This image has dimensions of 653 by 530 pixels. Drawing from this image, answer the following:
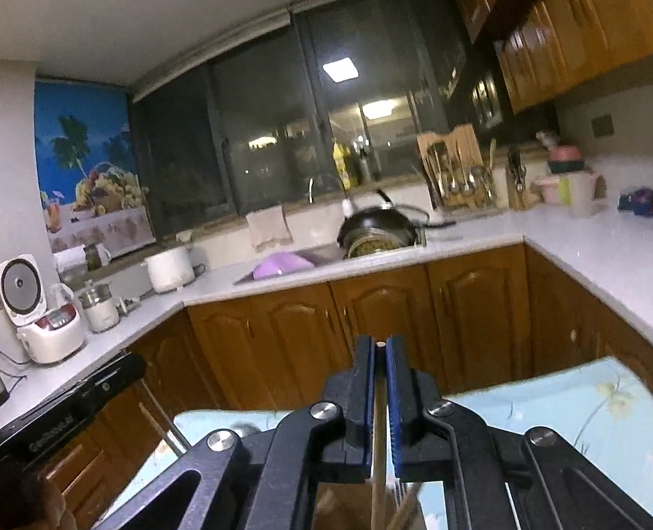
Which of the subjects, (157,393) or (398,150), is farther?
(398,150)

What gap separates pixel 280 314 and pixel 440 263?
58.5 cm

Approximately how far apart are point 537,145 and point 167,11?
6.461 ft

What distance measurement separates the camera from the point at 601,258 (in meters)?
0.537

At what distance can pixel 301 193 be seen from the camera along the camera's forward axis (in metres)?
1.696

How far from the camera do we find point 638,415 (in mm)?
223

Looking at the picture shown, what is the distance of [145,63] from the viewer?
5.146ft

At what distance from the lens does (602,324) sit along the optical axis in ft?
1.496

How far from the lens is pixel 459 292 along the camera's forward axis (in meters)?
1.008

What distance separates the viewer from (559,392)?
0.329 m

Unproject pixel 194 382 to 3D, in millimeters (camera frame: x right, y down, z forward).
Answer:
(-559, 481, 1249)

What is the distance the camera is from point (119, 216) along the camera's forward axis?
1693 mm

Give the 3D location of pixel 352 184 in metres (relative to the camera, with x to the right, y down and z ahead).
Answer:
(0.114, -0.370, 1.502)

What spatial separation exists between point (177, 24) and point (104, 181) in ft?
3.156

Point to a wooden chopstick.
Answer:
[377,470]

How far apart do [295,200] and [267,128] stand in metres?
0.427

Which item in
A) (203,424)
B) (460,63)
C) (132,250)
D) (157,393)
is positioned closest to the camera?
(203,424)
